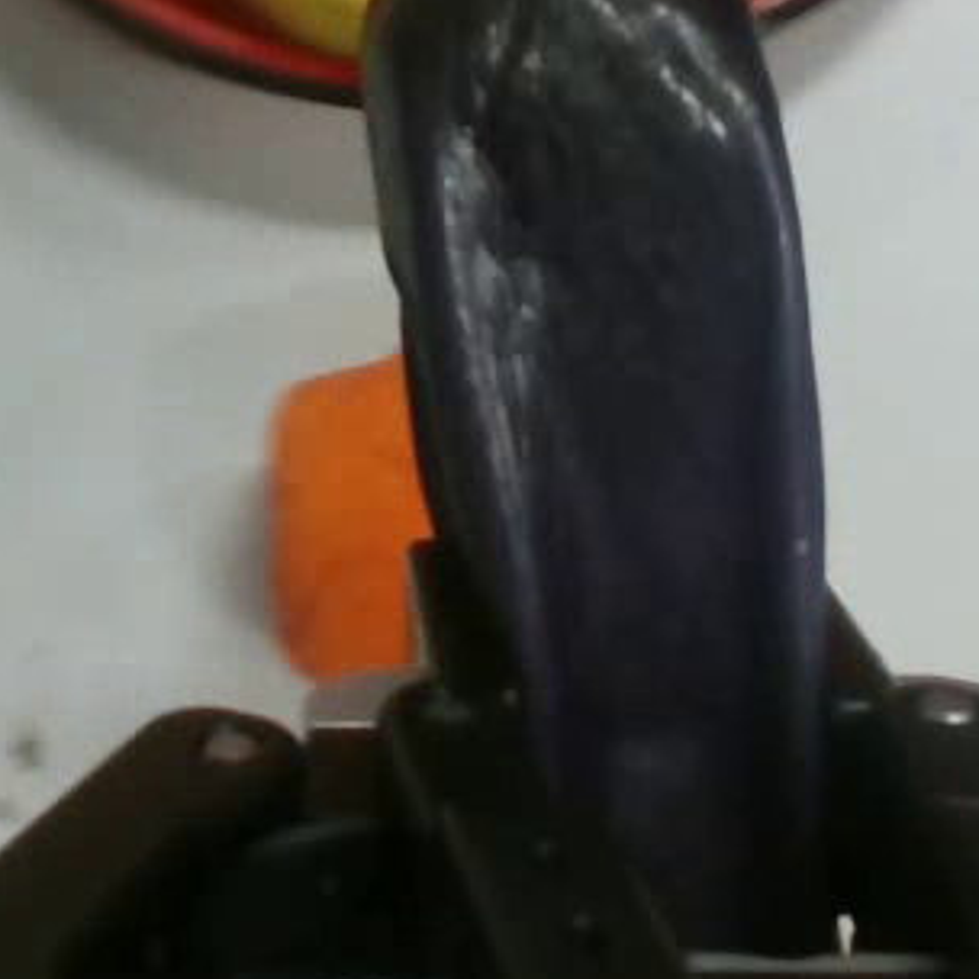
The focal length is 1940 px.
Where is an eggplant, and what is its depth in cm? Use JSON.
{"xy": [587, 204], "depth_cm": 14.7}
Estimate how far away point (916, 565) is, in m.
0.36
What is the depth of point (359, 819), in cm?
13.2
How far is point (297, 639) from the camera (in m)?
0.33
